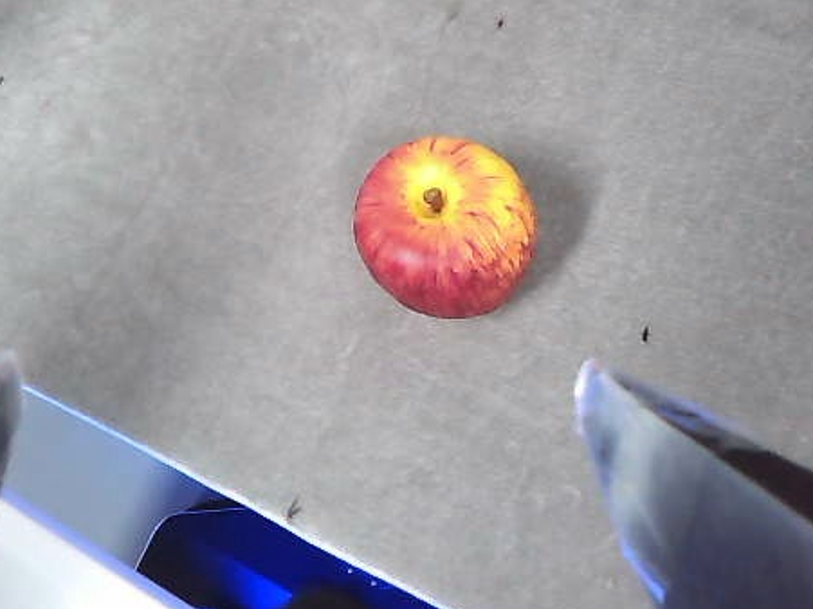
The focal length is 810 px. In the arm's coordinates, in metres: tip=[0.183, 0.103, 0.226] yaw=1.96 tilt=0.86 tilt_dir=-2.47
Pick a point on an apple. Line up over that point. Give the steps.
Apple: at (446, 215)
Where the gripper would land: (467, 519)
Offset right in the picture ≈ 0.008 m, after correcting for the viewing angle (in raw pixels, the point is left of the landing spot)
Offset up in the picture ≈ 0.102 m
Picture right, in the arm's axes = (cos(yaw), sin(yaw)) = (cos(1.96), sin(1.96)) = (-0.379, 0.925)
Picture up, in the arm's axes = (-sin(yaw), cos(yaw)) = (-0.925, -0.379)
Move = offset right × picture right + offset up × picture up = 0.008 × (-0.379, 0.925) + 0.102 × (-0.925, -0.379) = (-0.097, -0.031) m
New position = tip + move = (0.183, 0.103) + (-0.097, -0.031) = (0.086, 0.072) m
Length of the move = √((-0.097)² + (-0.031)²) = 0.102 m
Lined up before moving (within 0.02 m)? 0.102 ≥ 0.02, so no
